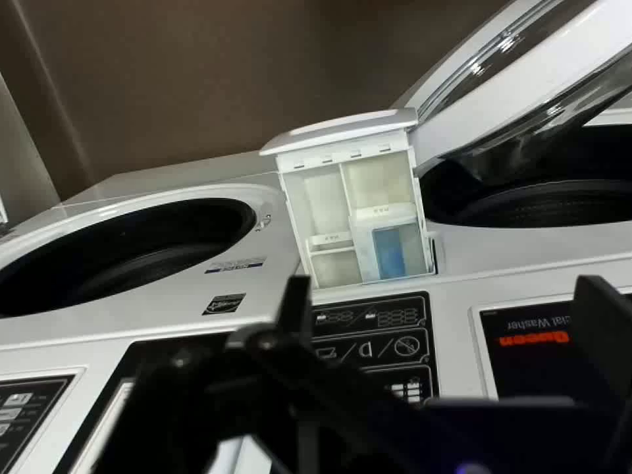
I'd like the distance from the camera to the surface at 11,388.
It's 42.3cm away.

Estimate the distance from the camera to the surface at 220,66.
About 114.0cm.

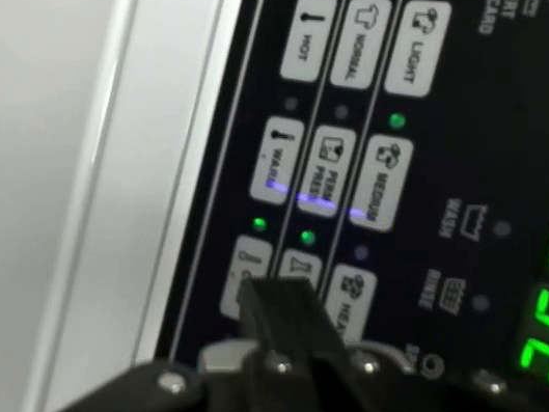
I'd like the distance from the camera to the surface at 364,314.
It's 21.2cm away.

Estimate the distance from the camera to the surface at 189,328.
About 23.8cm.

